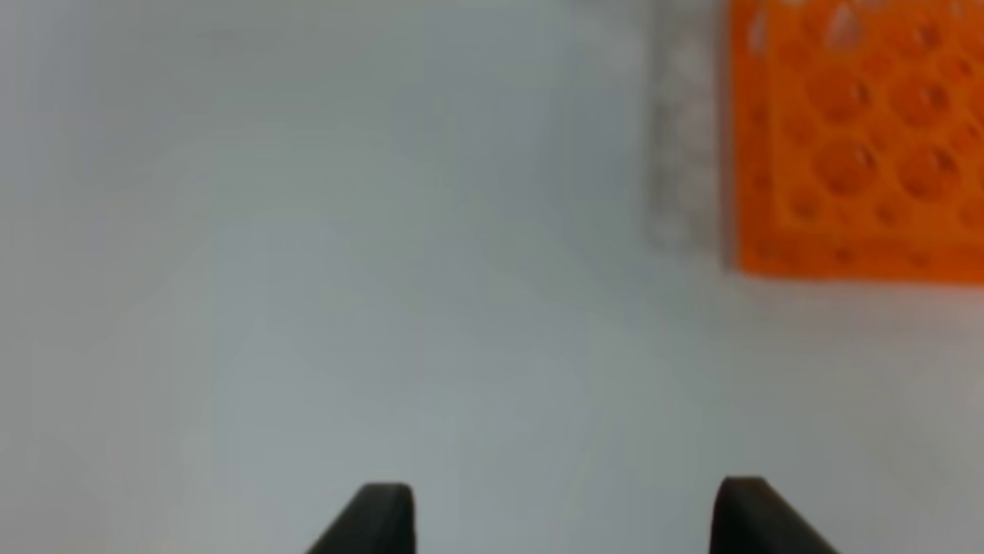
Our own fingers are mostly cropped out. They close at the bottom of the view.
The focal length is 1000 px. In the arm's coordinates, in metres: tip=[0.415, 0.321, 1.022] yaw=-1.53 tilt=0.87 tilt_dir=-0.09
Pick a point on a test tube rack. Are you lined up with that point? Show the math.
Test tube rack: at (903, 116)
Where the gripper would land if lowered straight down: below the image
Error right in the image ~ 0.197 m
Error up in the image ~ 0.247 m
Image right, in the arm's axes = (cos(yaw), sin(yaw)) = (cos(-1.53), sin(-1.53)) = (0.041, -0.999)
Image up, in the arm's axes = (-sin(yaw), cos(yaw)) = (0.999, 0.041)
Move = error right * image right + error up * image up = 0.197 * (0.041, -0.999) + 0.247 * (0.999, 0.041) = (0.255, -0.187) m
New position = tip + move = (0.415, 0.321) + (0.255, -0.187) = (0.670, 0.134) m
Length of the move = sqrt(0.255**2 + (-0.187)**2) = 0.316 m
Lined up (within 0.02 m)? 0.316 >= 0.02, so no
